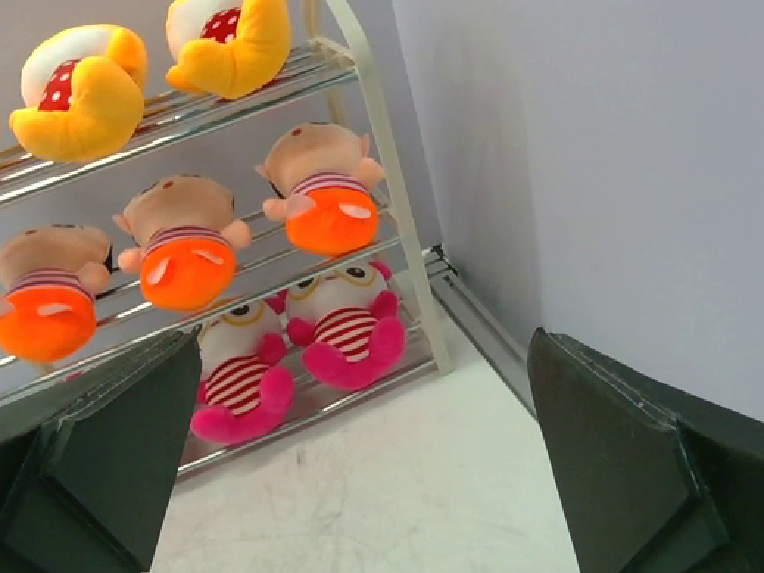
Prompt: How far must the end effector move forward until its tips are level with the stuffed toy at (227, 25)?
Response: 0.382 m forward.

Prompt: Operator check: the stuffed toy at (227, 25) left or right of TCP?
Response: Should be left.

